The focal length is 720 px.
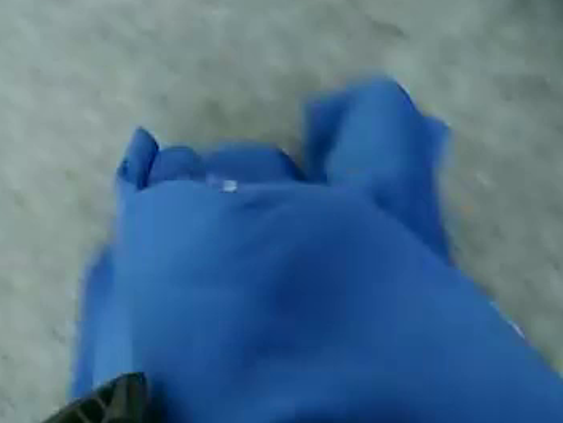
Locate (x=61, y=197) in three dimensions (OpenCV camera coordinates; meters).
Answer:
(-0.098, -0.007, 0.315)

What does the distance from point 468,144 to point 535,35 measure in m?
0.054

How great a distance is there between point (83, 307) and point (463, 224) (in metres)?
0.155

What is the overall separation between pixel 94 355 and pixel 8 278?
63mm

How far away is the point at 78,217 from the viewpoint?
310 mm

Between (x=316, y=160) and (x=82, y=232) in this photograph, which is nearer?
(x=316, y=160)

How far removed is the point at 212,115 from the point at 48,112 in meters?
0.080

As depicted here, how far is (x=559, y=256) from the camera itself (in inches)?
10.93

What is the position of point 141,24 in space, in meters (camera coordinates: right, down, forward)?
(-0.067, -0.088, 0.344)

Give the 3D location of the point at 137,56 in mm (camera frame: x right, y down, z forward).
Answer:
(-67, -72, 337)

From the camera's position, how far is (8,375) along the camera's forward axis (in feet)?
0.941

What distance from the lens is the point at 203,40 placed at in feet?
1.099

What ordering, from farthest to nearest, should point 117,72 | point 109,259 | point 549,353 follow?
point 117,72 > point 109,259 > point 549,353

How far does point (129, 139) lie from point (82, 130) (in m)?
0.025

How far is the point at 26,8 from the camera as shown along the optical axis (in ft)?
1.175

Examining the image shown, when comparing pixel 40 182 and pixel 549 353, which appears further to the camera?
pixel 40 182

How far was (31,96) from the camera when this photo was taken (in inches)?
13.29

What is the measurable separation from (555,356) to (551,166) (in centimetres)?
7.3

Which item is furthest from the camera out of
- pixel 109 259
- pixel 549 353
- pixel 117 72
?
pixel 117 72

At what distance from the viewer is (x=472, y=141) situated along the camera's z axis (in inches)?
11.76

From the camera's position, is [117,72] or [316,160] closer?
[316,160]

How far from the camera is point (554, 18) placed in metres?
0.314

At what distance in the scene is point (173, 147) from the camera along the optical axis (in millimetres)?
308
